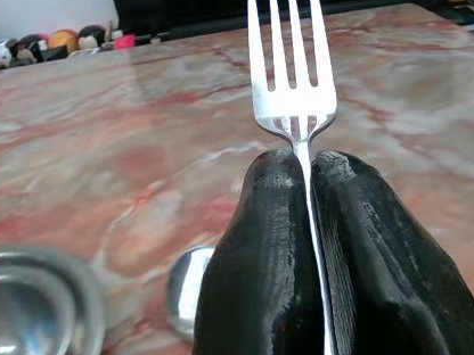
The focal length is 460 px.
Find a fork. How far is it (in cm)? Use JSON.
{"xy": [296, 112], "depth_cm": 12.7}
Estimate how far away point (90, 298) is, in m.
0.223
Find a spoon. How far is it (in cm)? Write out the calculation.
Position in the image: (187, 271)
Opposite edges: (175, 331), (195, 247)
Apparent size = √((195 − 175)² + (331 − 247)²) = 86 px
Actual size ≈ 4.9 cm
Depth = focal length × actual size / apparent size = 460 × 4.9 / 86 = 26.2 cm
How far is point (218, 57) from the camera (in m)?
0.752
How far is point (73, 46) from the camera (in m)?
1.591
